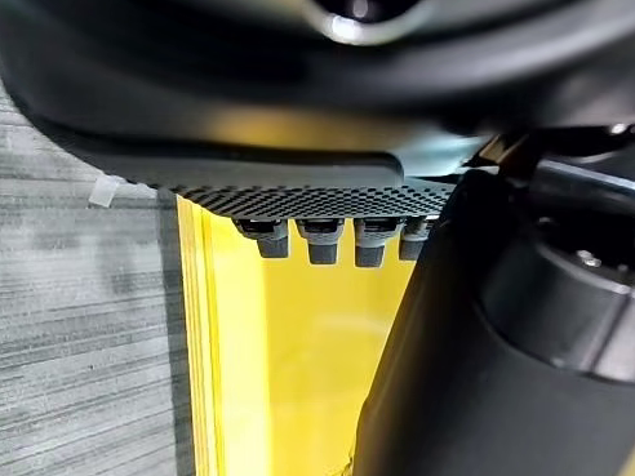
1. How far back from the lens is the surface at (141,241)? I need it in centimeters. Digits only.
63.2
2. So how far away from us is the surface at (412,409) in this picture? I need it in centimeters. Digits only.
7.4
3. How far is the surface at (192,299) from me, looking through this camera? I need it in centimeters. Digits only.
49.5
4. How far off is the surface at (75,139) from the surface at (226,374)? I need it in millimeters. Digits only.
482
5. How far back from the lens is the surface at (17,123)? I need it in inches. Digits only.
20.8
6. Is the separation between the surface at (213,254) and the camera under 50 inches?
yes
